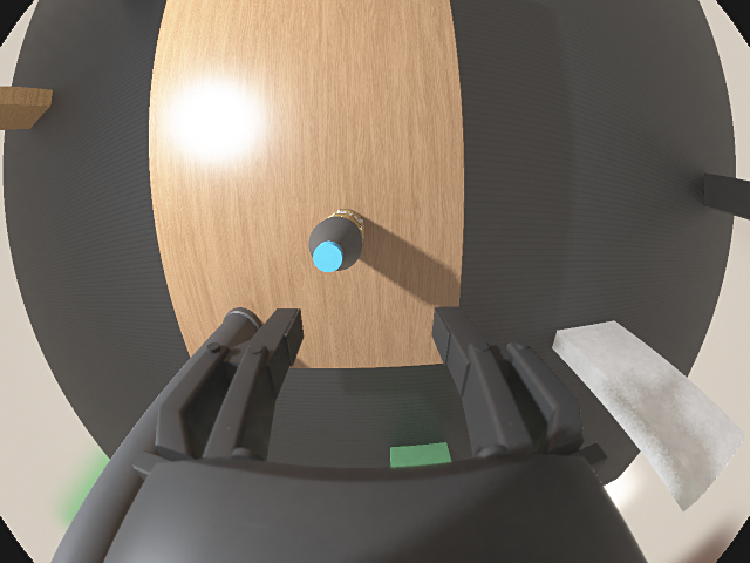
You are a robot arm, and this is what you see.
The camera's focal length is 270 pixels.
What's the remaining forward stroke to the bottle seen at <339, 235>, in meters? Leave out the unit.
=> 0.201
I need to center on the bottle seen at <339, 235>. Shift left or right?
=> left
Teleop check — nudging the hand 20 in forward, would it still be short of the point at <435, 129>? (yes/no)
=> no
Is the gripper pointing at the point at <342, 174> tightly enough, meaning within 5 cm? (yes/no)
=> no
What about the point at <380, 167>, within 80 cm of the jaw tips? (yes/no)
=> yes
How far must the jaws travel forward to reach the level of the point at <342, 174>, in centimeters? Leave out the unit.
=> 37.3
